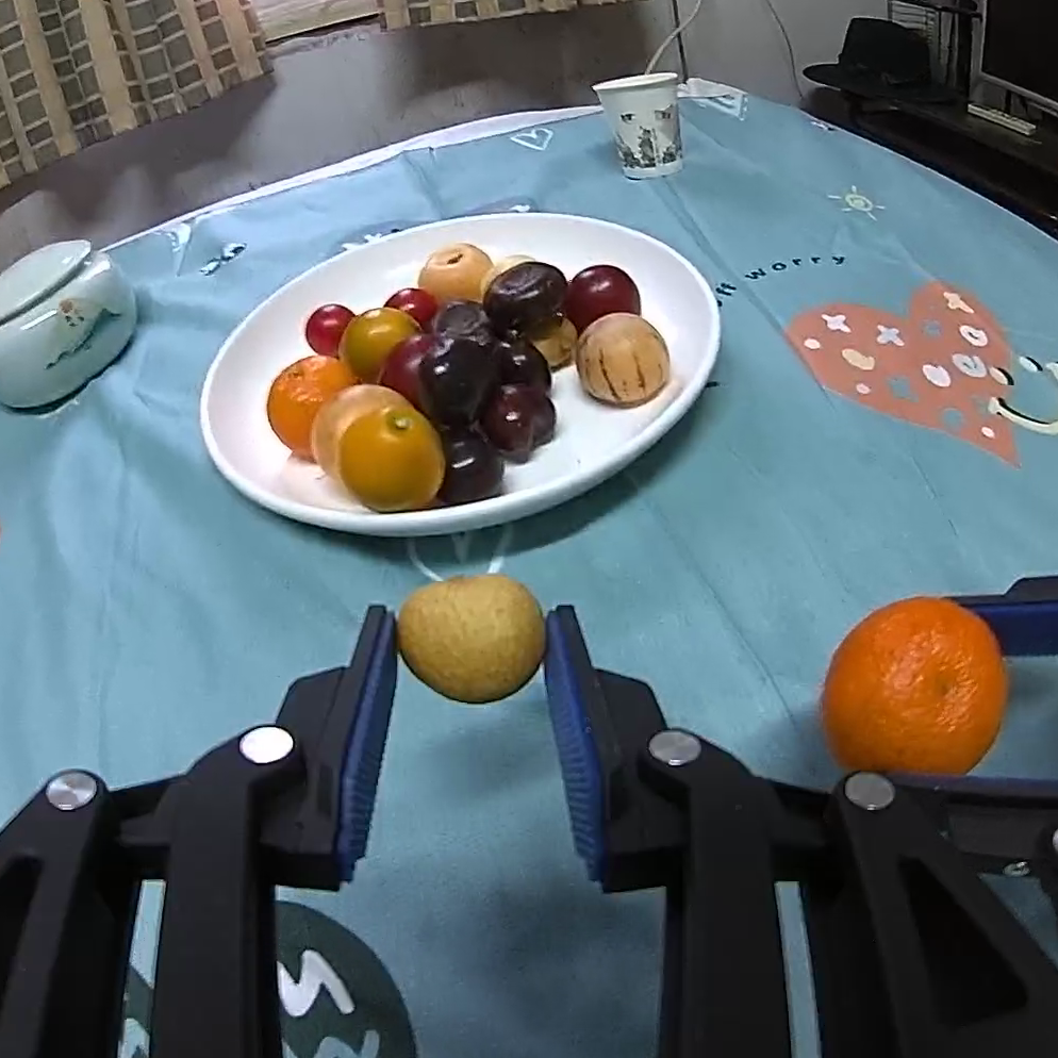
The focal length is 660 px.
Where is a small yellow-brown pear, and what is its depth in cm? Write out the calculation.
Location: (470, 635)
Endpoints: (466, 576), (476, 705)
Span in pixels = √((476 - 466)² + (705 - 576)²) = 129 px
Physical span ≈ 2.4 cm
Depth = focal length · physical span / span in pixels = 660 · 2.4 / 129 = 12.3 cm
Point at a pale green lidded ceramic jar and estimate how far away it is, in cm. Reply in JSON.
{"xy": [50, 325], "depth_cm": 36.6}
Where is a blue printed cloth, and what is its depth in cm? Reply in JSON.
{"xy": [149, 580], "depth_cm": 26.0}
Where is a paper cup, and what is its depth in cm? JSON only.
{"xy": [641, 125], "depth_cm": 46.5}
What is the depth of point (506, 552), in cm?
24.4
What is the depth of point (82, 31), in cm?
65.8
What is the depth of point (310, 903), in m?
0.155
